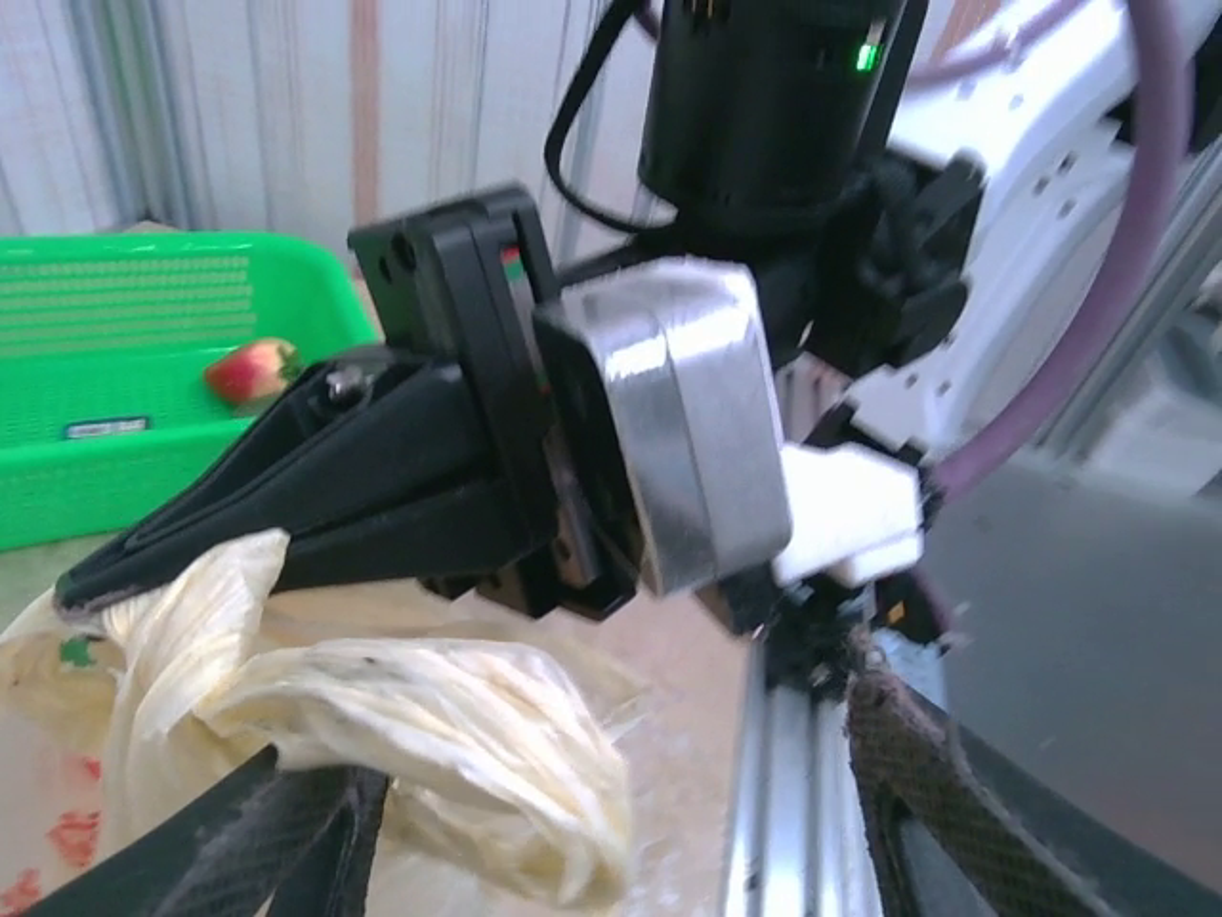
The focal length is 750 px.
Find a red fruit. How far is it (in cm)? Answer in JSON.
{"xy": [260, 367], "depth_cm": 55.6}
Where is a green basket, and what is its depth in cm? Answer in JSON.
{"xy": [117, 323], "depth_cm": 59.2}
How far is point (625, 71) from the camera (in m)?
0.673
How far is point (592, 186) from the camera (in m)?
0.739
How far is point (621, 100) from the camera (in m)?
0.688
